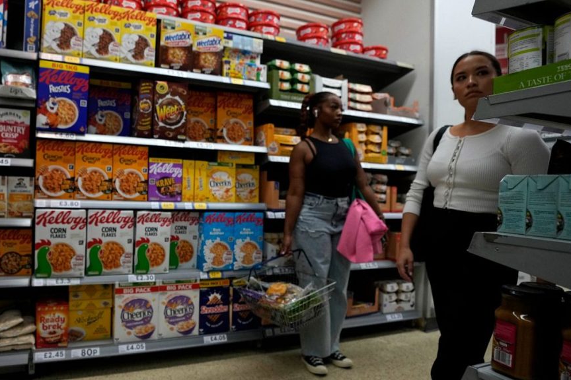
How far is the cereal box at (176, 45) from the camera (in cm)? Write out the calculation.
Edges: (176, 20), (176, 69)
Physical span ~ 35.5 cm
Span in the image = 69 - 20 = 49 px
Focal length ~ 420 px
Distance from the camera = focal length * physical span / span in the image = 420 * 35.5 / 49 = 304.3 cm
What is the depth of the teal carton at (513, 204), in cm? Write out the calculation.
Edges: (514, 175), (511, 233)
Physical span ~ 15.3 cm
Span in the image = sqrt((514 - 511)**2 + (233 - 175)**2) = 58 px
Distance from the camera = focal length * physical span / span in the image = 420 * 15.3 / 58 = 110.8 cm
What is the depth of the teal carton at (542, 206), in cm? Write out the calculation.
Edges: (543, 175), (540, 237)
Physical span ~ 15.0 cm
Span in the image = sqrt((543 - 540)**2 + (237 - 175)**2) = 62 px
Distance from the camera = focal length * physical span / span in the image = 420 * 15.0 / 62 = 101.6 cm
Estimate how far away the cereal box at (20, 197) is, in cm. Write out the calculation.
Edges: (19, 176), (19, 217)
Physical span ~ 26.7 cm
Span in the image = 217 - 176 = 41 px
Distance from the camera = focal length * physical span / span in the image = 420 * 26.7 / 41 = 273.5 cm
